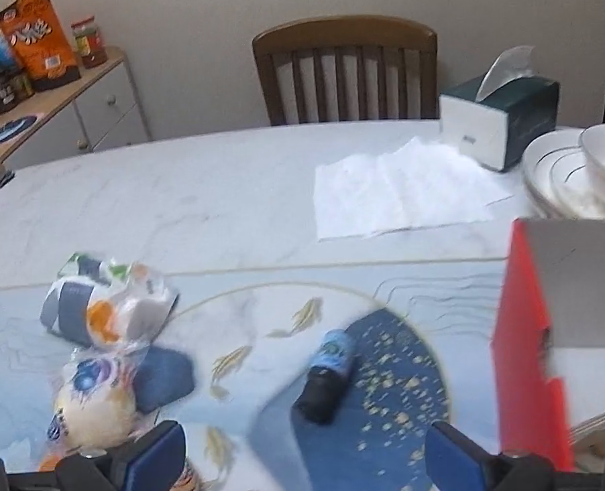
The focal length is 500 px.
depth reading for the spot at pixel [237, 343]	36.6 cm
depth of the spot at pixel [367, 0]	111.6 cm
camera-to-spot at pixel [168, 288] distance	41.6 cm
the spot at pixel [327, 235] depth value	46.0 cm
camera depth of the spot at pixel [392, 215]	46.8 cm
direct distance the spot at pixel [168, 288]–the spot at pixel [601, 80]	126.5 cm
